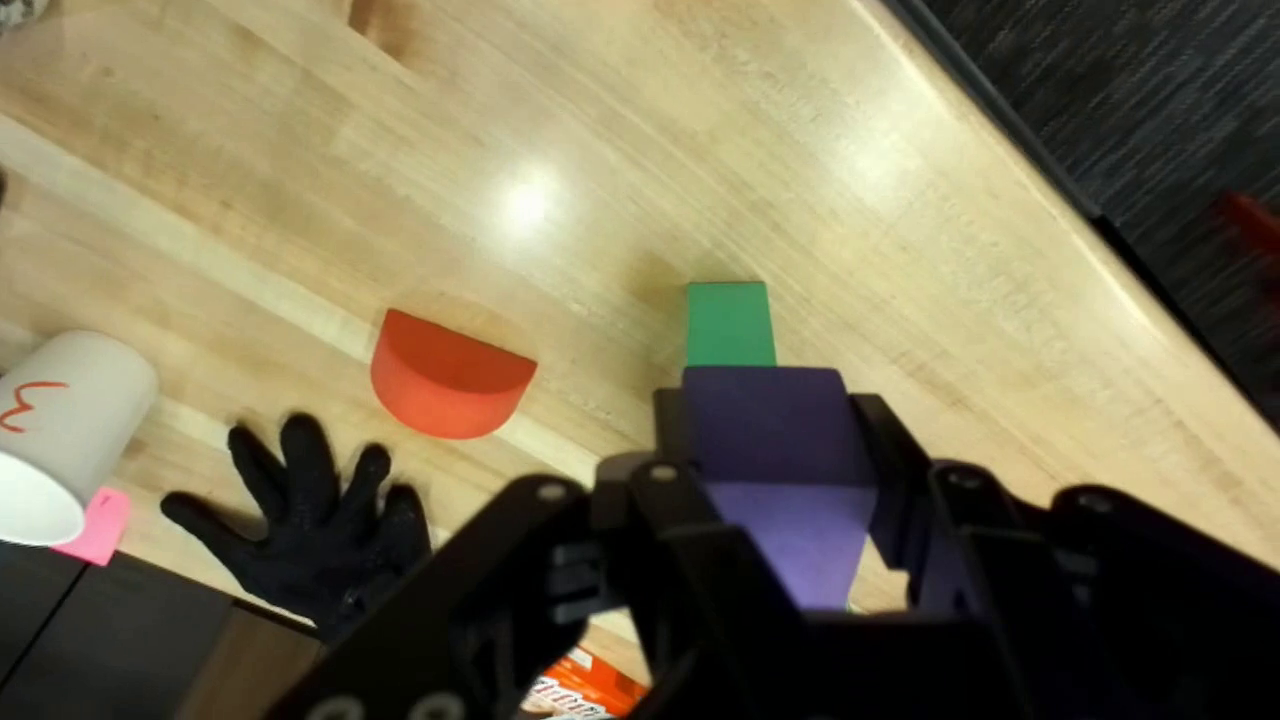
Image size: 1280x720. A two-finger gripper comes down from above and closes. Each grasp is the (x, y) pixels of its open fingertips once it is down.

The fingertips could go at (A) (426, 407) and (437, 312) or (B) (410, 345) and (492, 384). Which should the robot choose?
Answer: A

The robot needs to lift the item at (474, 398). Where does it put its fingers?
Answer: [[367, 328], [530, 400]]

